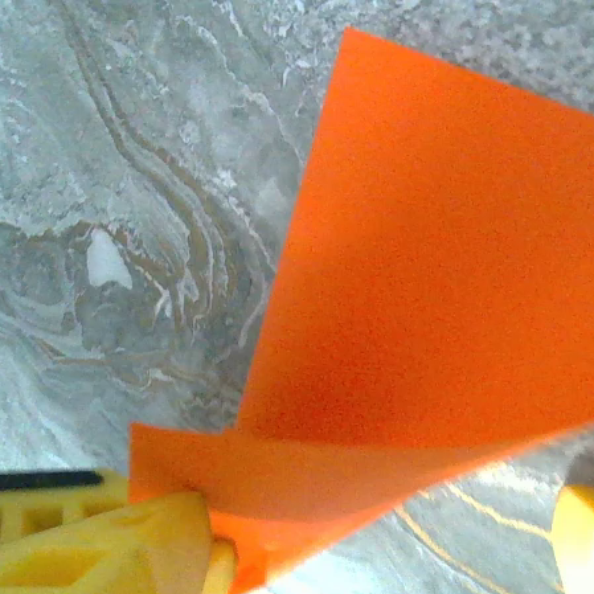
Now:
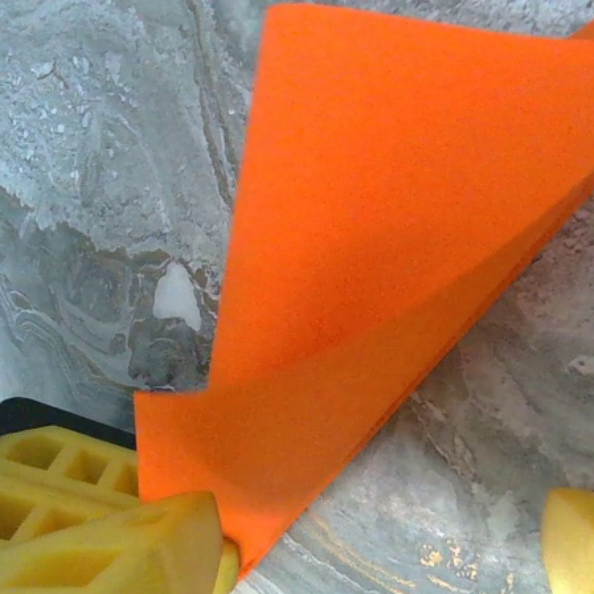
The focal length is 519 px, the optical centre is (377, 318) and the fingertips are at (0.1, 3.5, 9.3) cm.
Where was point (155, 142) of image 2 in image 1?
[51, 116]
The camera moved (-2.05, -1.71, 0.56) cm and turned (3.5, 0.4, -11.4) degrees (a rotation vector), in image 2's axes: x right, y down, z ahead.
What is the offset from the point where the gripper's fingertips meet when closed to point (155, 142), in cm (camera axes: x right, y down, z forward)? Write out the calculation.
Same point in image 1: (51, 116)
Lens distortion: small
Without the rotation = (51, 116) rotated by (-3.5, -0.4, 11.4) degrees = (97, 92)
Disparity in x = 97 - 155 = -58 px
Pixels from centre = 97 - 377 = -280 px
Depth = (focal length * move right - pixels from centre * move ahead) / disparity = (519 * (-2.05) - (-280) * 0.56) / (-58) = (-1063.95 - (-156.8)) / (-58) = -907.15 / (-58) = 15.6 cm
Right of the camera = (x - centre x) * depth / focal length = (155 - 377) * 15.6 / 519 = -6.7 cm
Down from the camera = (y - centre y) * depth / focal length = (142 - 318) * 15.6 / 519 = -5.3 cm
Offset = (right, down, depth) - fingertips = (-6.7, -5.3, 15.6) - (0.1, 3.5, 9.3) = (-6.8, -8.8, 6.3) cm
Is that point where the fingertips would close? no
